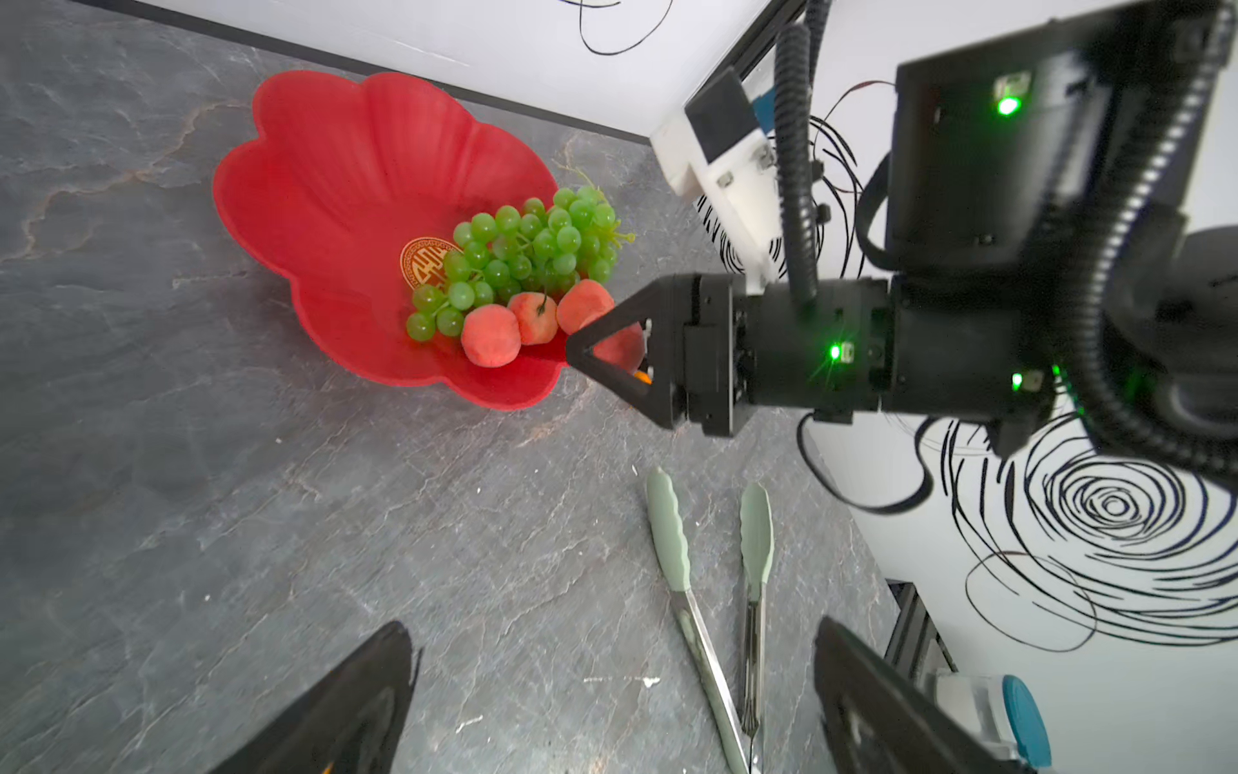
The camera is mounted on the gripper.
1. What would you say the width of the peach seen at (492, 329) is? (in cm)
4.1 cm
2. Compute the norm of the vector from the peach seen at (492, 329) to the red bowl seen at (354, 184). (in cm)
The distance is about 14.4 cm.
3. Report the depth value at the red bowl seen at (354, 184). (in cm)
About 31.2 cm.
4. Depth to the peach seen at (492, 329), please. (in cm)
Approximately 30.0 cm.
